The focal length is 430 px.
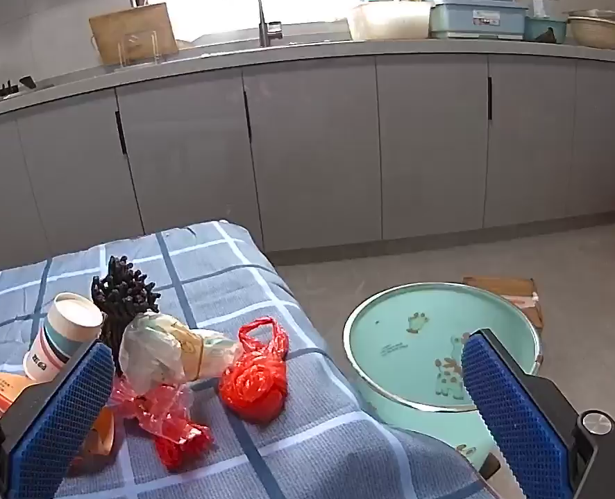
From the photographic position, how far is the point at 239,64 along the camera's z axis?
3.979ft

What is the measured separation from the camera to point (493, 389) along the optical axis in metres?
0.097

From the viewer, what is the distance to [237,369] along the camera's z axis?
1.191 ft

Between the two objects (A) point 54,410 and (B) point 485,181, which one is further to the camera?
(B) point 485,181

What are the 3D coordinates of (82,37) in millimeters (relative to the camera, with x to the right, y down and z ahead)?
(-1021, -953, 1580)

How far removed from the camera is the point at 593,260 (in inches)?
54.31

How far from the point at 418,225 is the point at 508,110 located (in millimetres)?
534

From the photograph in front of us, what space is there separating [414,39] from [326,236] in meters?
0.735

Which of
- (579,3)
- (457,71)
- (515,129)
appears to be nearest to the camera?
(457,71)

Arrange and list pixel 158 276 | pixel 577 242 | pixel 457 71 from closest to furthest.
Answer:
pixel 158 276
pixel 457 71
pixel 577 242

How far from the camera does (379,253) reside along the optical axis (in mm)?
1574

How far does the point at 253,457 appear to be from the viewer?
0.313 m

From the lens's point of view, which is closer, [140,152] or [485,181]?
[140,152]

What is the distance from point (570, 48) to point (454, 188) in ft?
2.342

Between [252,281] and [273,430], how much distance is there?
25.5cm

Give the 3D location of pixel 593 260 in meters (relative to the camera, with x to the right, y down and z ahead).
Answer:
(1.093, 0.065, 1.371)

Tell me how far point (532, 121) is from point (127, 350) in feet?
5.016

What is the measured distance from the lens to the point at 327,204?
1.459 metres

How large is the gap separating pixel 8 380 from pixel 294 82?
3.821 feet

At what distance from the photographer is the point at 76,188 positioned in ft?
4.449

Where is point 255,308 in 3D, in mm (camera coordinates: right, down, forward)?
(-63, 71, 512)

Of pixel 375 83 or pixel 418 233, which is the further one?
pixel 418 233

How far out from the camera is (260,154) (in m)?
1.359
